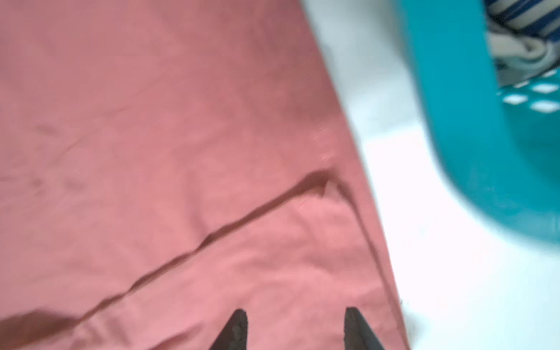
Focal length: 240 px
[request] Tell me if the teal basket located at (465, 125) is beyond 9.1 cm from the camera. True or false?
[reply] false
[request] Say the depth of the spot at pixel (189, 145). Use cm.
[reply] about 16.6 cm
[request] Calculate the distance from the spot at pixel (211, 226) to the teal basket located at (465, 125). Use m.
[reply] about 0.162 m
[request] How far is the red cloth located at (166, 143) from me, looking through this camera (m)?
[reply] about 0.168 m
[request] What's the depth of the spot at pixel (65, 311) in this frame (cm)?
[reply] about 21.2 cm
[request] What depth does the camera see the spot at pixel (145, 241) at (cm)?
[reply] about 18.6 cm
